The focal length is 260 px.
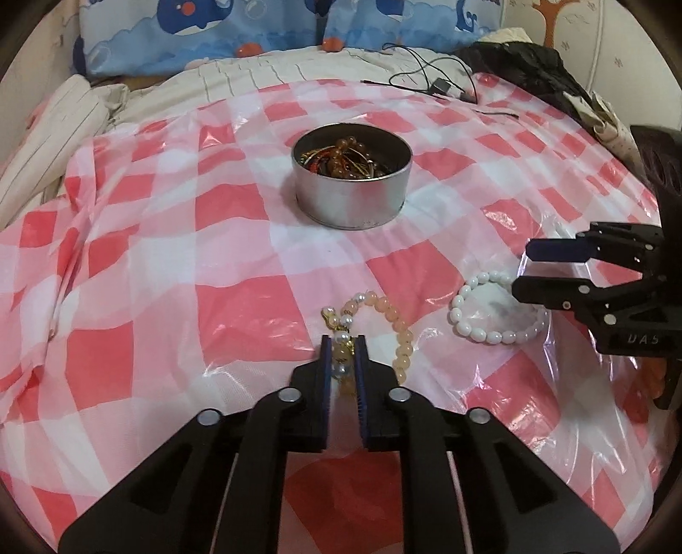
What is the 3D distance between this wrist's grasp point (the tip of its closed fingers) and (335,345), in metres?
0.003

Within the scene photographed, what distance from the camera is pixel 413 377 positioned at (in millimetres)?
123

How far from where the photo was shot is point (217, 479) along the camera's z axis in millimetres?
49

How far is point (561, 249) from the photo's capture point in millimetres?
134

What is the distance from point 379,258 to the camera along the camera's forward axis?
0.602 ft

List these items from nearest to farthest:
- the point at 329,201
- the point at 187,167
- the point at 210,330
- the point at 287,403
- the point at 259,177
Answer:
the point at 287,403
the point at 210,330
the point at 329,201
the point at 259,177
the point at 187,167

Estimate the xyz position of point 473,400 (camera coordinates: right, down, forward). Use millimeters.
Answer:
(69, 63, 112)

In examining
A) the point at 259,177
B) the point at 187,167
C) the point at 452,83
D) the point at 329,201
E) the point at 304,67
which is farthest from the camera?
the point at 452,83

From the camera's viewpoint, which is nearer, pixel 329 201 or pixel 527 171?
pixel 329 201

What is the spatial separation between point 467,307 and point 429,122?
302 mm

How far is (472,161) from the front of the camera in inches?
9.39

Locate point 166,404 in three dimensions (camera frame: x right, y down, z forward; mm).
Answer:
(-84, 62, 96)

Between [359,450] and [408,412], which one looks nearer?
[408,412]

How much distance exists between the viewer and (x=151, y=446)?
0.270 ft

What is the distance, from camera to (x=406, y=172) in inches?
7.14

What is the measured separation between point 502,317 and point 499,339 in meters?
0.019

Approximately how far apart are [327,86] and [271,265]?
40.6 centimetres

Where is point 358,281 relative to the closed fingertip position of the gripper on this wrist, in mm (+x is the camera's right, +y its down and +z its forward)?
(12, -32, 36)

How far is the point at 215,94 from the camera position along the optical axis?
432 millimetres

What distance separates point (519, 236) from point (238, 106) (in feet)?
1.391

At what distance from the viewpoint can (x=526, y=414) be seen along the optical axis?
0.345 ft

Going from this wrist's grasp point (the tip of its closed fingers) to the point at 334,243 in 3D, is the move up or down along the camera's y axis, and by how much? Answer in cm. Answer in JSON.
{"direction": "up", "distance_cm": 6.0}

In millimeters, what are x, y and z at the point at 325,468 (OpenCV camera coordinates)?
(-6, 82, 92)

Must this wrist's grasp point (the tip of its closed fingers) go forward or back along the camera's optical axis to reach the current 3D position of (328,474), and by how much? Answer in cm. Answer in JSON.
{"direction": "back", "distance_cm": 4.0}

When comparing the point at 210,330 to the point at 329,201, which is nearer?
the point at 210,330

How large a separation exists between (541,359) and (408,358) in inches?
3.64

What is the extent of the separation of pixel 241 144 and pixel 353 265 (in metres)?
0.243
